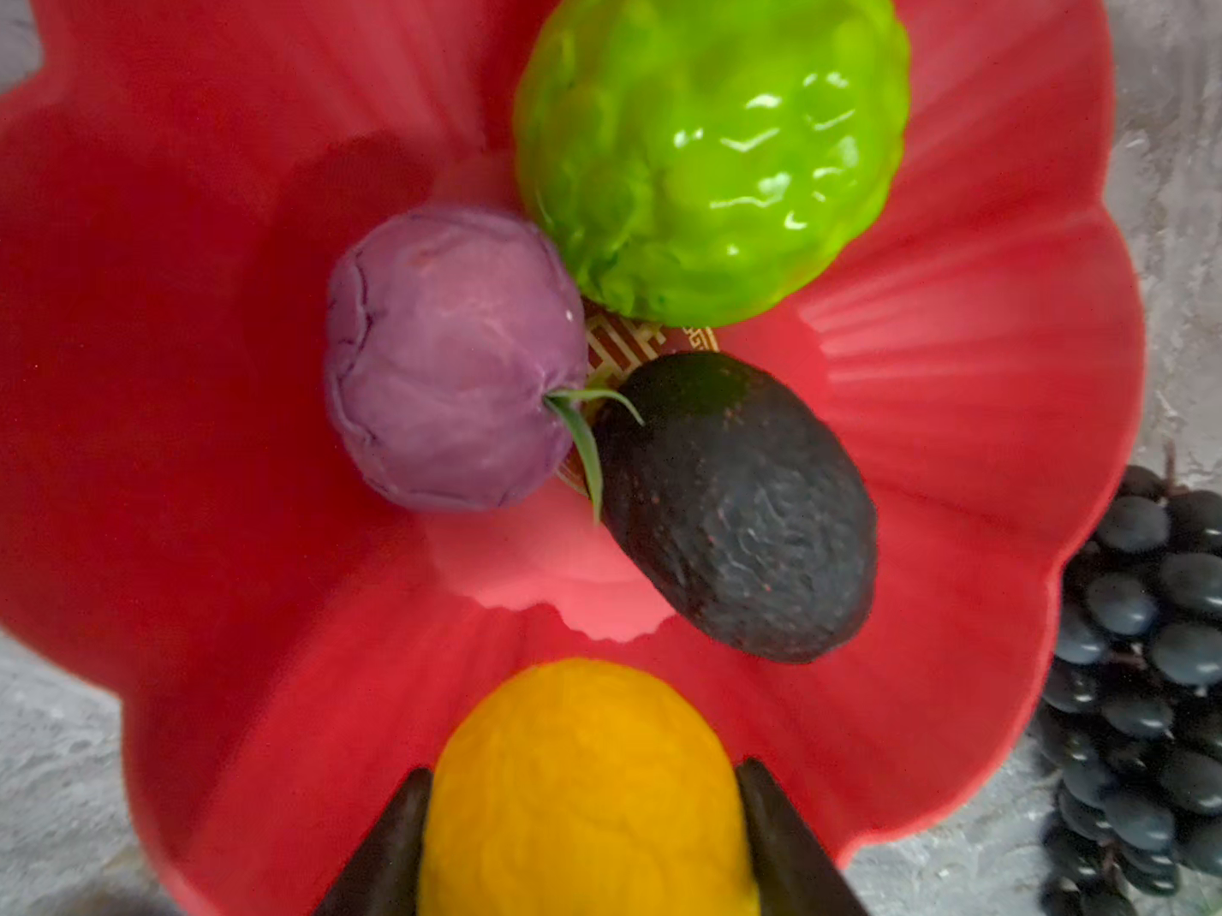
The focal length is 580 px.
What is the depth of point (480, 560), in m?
0.156
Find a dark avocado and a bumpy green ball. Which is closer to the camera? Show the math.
Dark avocado: at (738, 507), depth ~ 11.6 cm
Bumpy green ball: at (710, 111), depth ~ 9.0 cm
Compare the depths: 9.0 < 11.6
Closer to the camera: bumpy green ball
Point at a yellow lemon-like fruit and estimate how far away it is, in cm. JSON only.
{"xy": [584, 842], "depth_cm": 6.8}
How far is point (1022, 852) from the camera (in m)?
0.248
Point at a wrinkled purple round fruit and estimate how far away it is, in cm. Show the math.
Location: (458, 332)
Edge pixels: (327, 354), (587, 363)
Size in pixels = sqrt((587 - 327)**2 + (363 - 354)**2) = 260 px
Actual size ~ 4.5 cm
Depth = focal length * actual size / size in pixels = 580 * 4.5 / 260 = 10.0 cm
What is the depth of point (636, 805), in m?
0.071
